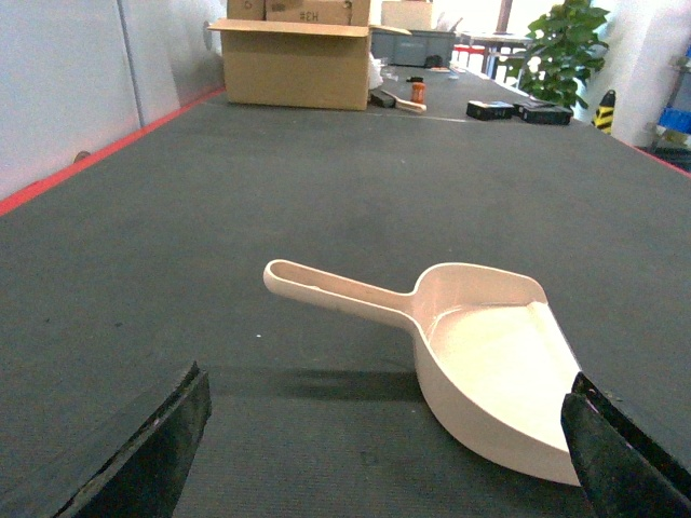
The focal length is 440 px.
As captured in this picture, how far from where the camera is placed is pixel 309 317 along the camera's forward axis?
444mm

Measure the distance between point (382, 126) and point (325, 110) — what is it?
25.9 cm

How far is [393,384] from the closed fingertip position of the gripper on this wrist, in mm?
282

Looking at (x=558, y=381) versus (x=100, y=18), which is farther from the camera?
(x=100, y=18)

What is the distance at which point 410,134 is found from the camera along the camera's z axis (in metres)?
1.161

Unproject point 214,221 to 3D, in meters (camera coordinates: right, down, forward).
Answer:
(-0.209, -0.071, 0.638)

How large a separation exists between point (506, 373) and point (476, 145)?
84.8cm

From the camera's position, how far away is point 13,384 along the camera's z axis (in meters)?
0.353

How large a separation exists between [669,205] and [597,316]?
497 millimetres

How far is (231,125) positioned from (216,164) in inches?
13.46

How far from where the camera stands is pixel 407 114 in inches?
54.75

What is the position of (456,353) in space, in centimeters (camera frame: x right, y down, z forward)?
(9.3, 7.8, 39.9)

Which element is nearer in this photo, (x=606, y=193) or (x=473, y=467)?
(x=473, y=467)

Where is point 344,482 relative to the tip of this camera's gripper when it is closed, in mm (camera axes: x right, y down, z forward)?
(-16, 123, 193)

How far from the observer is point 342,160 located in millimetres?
931

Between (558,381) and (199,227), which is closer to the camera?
(558,381)

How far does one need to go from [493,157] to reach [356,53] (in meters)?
0.592

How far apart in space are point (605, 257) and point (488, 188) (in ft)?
0.922

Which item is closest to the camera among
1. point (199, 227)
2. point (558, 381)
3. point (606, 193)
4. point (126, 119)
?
point (558, 381)

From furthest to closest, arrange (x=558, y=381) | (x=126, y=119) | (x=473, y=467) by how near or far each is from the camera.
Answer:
(x=126, y=119)
(x=558, y=381)
(x=473, y=467)

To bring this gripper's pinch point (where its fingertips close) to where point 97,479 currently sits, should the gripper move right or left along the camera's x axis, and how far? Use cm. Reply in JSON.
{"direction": "left", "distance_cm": 4.8}

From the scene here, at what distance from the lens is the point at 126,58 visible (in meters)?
1.024

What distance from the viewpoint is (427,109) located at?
4.887ft

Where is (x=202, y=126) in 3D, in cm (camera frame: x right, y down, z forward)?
(-40.3, -37.6, 113.2)

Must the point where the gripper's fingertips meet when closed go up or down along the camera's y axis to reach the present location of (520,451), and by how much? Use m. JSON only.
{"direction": "down", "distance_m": 0.098}

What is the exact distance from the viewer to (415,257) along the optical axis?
57.1 cm

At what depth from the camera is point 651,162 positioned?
1036mm
